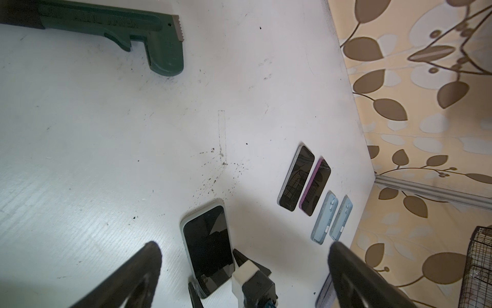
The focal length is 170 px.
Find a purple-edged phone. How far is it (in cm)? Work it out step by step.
Position in the image: (313, 191)
Edges: (304, 211), (326, 163)
Apparent span = √((326 − 304)² + (211 − 163)²) = 53 px
Actual span ≈ 14.5 cm
Distance = focal length × actual span ÷ apparent span = 170 × 14.5 ÷ 53 = 46.5 cm
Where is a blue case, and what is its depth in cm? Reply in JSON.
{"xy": [330, 203], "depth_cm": 56.3}
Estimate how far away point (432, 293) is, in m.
0.597
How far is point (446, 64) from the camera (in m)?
0.408
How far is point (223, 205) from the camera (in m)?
0.294
